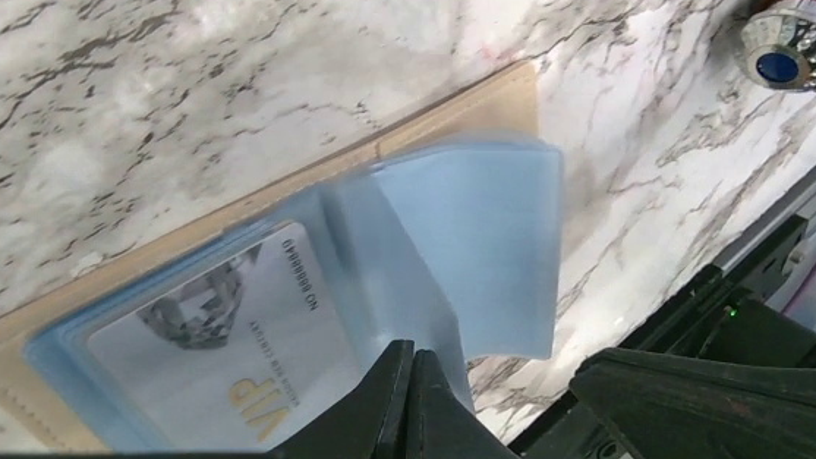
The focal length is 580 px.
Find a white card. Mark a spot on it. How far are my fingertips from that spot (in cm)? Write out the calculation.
Where the fingertips would meet: at (408, 362), depth ≈ 14.9 cm
White card: at (239, 357), depth ≈ 15.0 cm
Ahead = object depth − fingertip depth = 15.0 − 14.9 = 0.1 cm
Right of the fingertips ≈ -4.4 cm
Down from the fingertips ≈ -0.1 cm
Total distance = √(ahead² + right² + down²) = √(0.1² + (-4.4)² + (-0.1)²) = 4.4 cm
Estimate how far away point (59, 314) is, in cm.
12.0
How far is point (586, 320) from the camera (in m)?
0.285
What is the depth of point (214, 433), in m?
0.158
